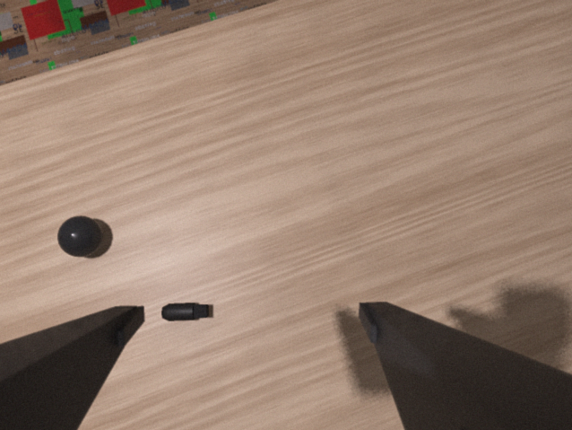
The spot at (280, 229): less than 700 millimetres from camera? -> yep
Next, the distance between the ball at (80, 236) and the plug at (184, 311). -> approx 118 millimetres
Find the depth of the ball at (80, 236). -> Looks like 402 millimetres.
What distance is the spot at (98, 180) from the camera at? -> The spot at (98, 180) sits about 450 millimetres away.
